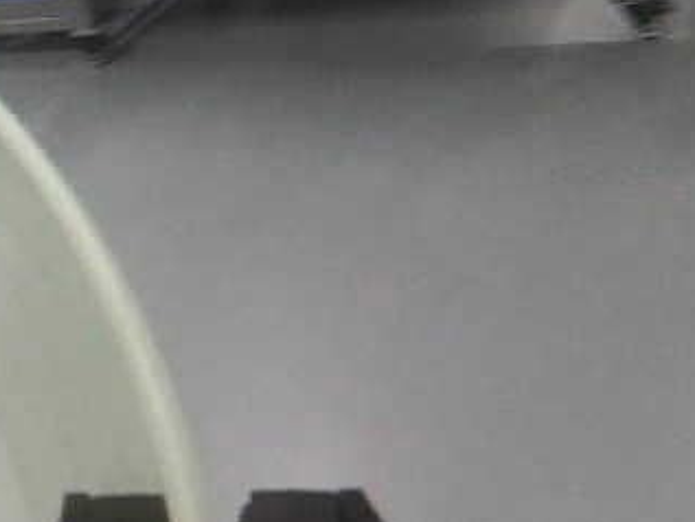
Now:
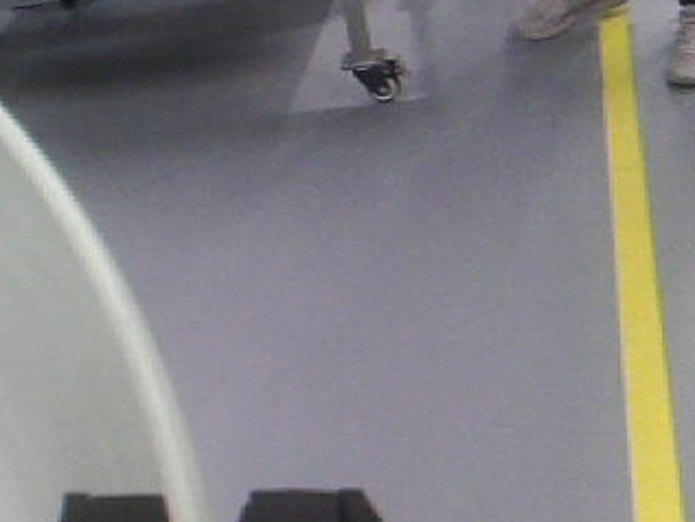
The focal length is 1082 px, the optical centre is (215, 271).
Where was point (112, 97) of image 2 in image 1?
[365, 21]
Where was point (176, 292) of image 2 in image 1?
[417, 210]
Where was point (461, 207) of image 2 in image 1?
out of view
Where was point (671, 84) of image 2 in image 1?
out of view
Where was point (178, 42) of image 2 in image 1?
out of view
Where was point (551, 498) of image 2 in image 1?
out of view
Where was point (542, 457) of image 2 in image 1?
out of view
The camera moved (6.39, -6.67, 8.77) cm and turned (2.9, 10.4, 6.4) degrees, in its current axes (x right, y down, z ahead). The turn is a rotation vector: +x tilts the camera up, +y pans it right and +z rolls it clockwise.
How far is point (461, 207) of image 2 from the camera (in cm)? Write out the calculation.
Same point in image 1: out of view, so can't triangulate
Depth ≈ 189.8 cm
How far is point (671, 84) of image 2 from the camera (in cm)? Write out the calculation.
Same point in image 1: out of view, so can't triangulate
Depth ≈ 204.6 cm
